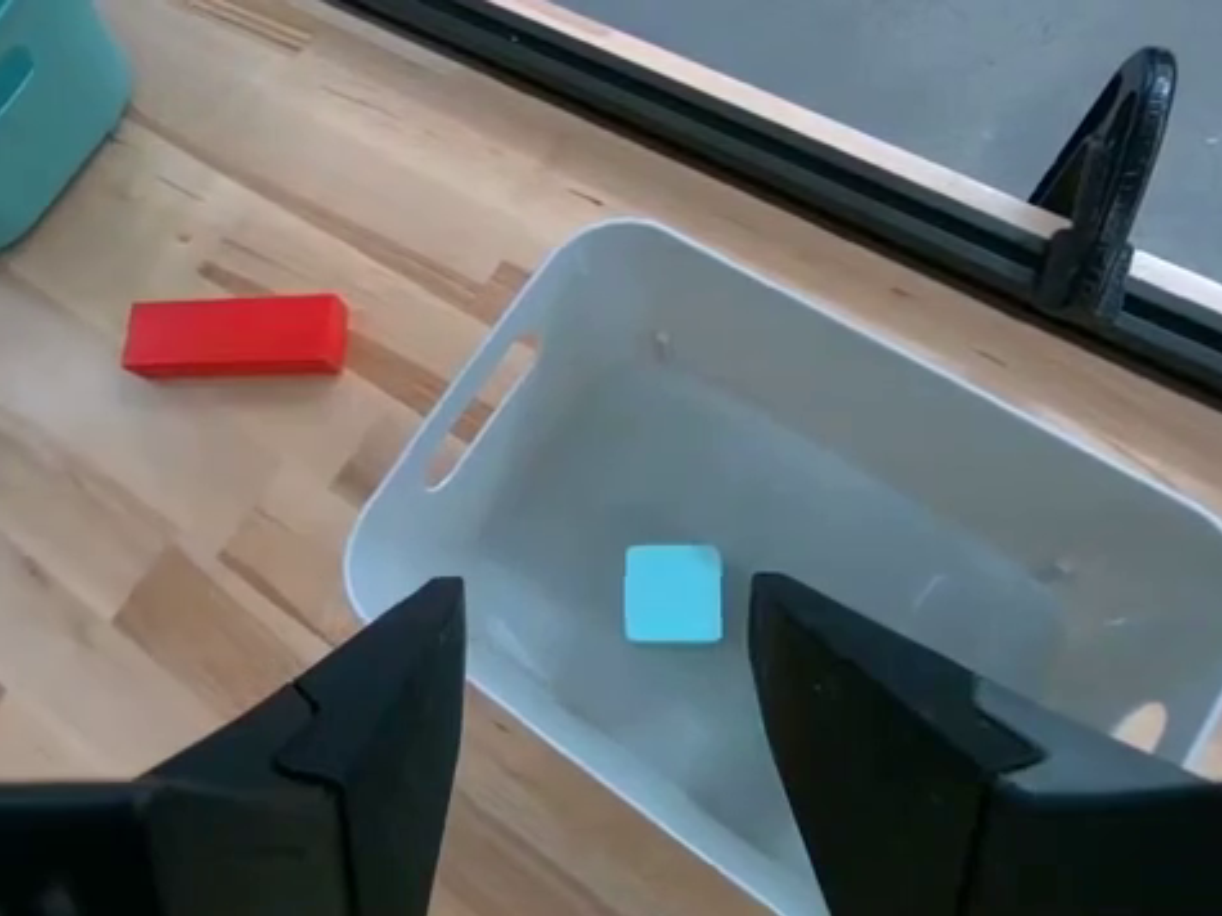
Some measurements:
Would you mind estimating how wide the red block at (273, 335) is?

about 3.1 cm

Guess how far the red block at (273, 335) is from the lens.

about 33.0 cm

